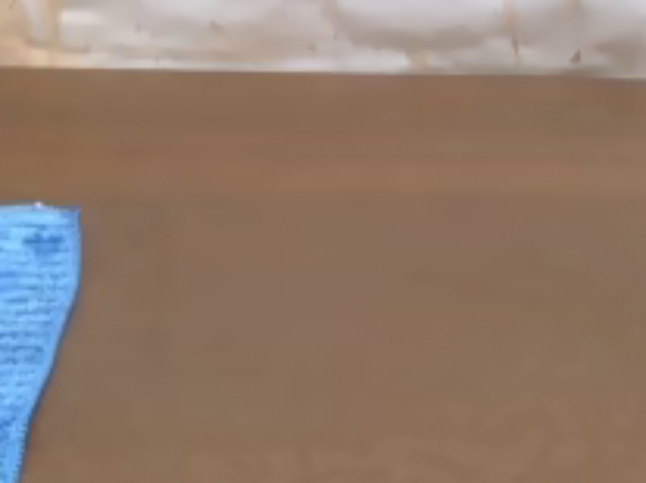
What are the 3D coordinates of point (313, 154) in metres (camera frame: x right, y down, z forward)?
(-0.004, -0.045, 0.521)

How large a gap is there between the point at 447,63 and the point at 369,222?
0.19 meters

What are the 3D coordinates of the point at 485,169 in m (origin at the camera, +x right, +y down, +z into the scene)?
(0.084, -0.037, 0.517)

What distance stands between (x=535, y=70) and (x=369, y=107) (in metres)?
0.12

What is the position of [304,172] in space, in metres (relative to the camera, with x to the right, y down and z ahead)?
(-0.009, -0.034, 0.504)

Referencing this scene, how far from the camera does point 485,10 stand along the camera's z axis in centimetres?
60.2

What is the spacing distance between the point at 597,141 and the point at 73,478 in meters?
0.35

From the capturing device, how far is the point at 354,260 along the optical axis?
0.44 meters

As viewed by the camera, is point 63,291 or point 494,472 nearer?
point 494,472

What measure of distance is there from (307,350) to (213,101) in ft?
0.74

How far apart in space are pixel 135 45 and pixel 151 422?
31.0cm

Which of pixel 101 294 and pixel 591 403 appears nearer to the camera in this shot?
pixel 591 403

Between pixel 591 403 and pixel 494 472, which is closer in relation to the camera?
pixel 494 472

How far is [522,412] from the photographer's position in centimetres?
36.4

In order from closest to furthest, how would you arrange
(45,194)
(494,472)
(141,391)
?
(494,472) → (141,391) → (45,194)

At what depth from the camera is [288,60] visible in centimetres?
61.0

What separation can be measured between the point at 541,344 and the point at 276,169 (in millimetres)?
171

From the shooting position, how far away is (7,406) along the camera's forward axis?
1.141 feet

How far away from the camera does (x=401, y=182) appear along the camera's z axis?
1.650 feet

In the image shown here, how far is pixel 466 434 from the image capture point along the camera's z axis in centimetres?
35.4

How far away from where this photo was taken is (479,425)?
358mm

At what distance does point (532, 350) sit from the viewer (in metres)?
0.40

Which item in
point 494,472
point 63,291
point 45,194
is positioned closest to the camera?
point 494,472
